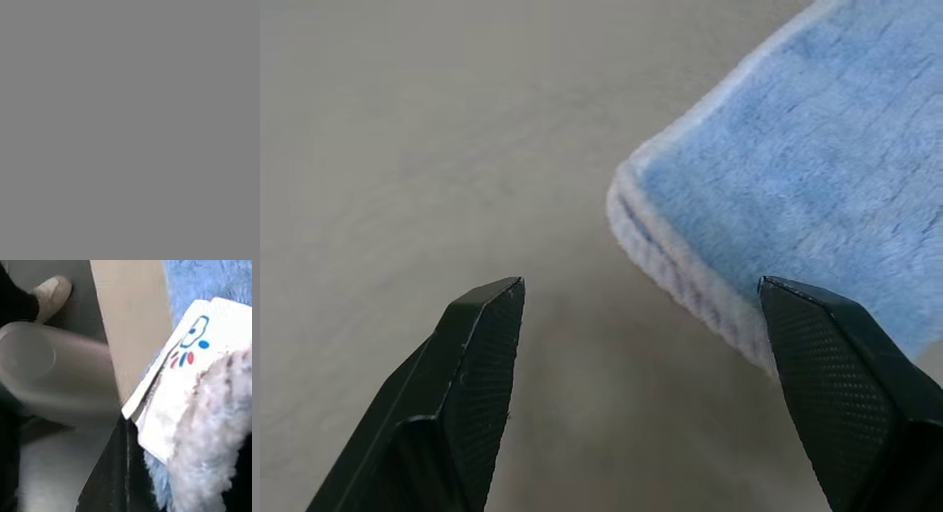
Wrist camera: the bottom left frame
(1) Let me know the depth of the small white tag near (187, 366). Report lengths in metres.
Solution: about 0.072 m
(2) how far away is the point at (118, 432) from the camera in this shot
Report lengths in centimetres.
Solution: about 7.1 cm
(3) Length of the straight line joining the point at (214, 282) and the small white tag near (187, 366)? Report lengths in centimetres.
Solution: about 9.8 cm
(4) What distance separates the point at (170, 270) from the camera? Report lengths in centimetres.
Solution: about 17.5 cm
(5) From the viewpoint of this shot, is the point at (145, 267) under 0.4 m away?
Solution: yes
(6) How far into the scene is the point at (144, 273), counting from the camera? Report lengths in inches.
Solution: about 8.5 in
